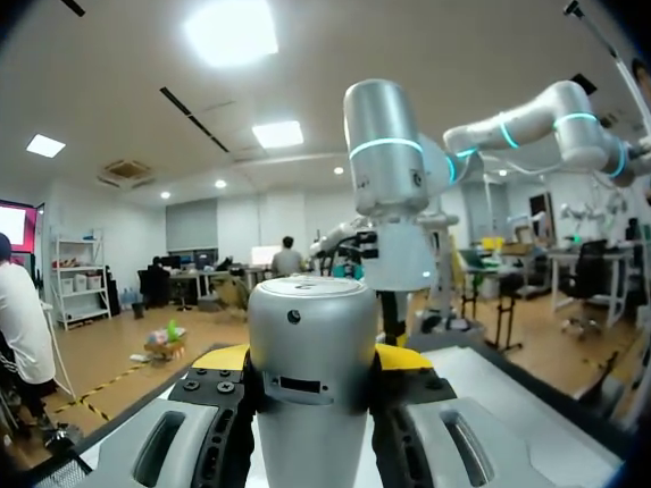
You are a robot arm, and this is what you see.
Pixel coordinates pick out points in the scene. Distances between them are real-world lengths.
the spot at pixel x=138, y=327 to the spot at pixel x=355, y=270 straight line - 11.5 feet.
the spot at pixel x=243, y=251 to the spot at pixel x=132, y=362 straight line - 11.4 feet.
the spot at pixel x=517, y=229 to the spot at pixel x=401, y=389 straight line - 14.5 feet.
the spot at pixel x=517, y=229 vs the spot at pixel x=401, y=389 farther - The spot at pixel x=517, y=229.
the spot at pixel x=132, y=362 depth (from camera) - 5.3 feet.
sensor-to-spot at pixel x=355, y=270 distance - 4.7 feet.
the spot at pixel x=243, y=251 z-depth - 16.2 feet.
